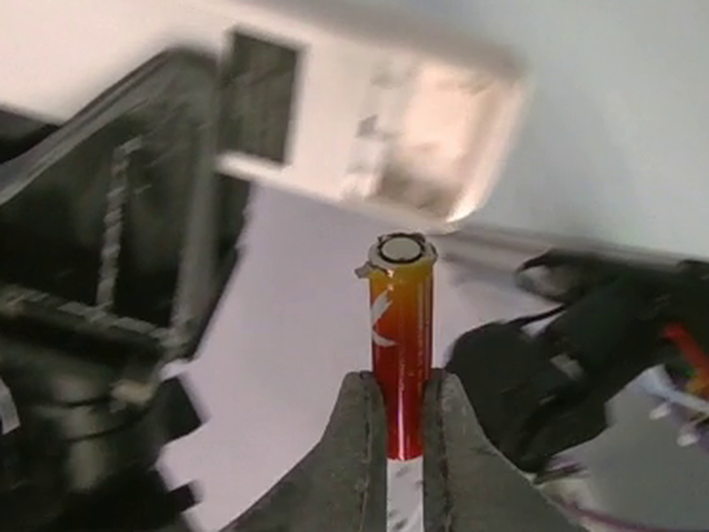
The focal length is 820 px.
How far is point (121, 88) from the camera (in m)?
0.194
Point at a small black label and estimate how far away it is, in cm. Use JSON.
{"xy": [263, 63], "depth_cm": 18.8}
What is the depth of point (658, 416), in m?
0.620
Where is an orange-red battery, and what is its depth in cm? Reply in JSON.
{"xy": [399, 267], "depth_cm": 11.9}
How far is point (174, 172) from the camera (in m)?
0.207
